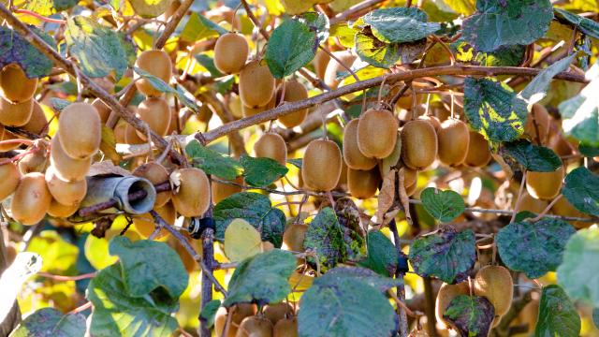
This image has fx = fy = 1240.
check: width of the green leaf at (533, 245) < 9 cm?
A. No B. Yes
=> B
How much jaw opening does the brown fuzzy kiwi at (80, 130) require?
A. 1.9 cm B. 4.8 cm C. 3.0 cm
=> B
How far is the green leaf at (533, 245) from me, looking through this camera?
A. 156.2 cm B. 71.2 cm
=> A
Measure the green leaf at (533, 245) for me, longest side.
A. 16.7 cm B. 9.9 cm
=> B
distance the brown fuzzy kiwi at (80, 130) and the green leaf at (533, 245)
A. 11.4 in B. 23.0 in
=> B
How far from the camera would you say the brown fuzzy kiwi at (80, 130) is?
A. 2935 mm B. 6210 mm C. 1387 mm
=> C
